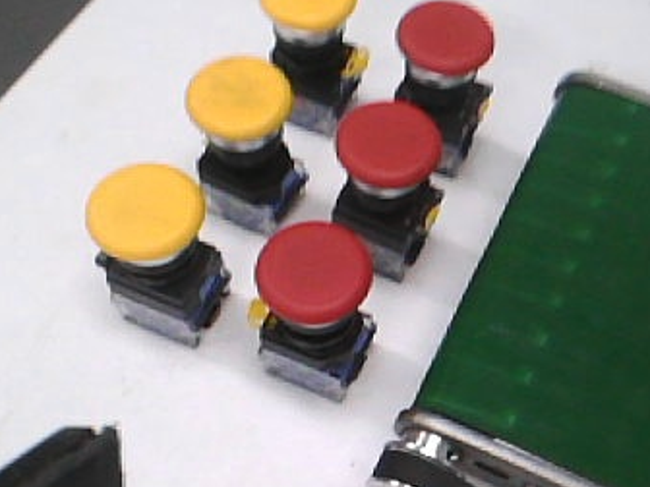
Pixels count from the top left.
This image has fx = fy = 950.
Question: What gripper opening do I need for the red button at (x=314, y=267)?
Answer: approximately 3.7 centimeters

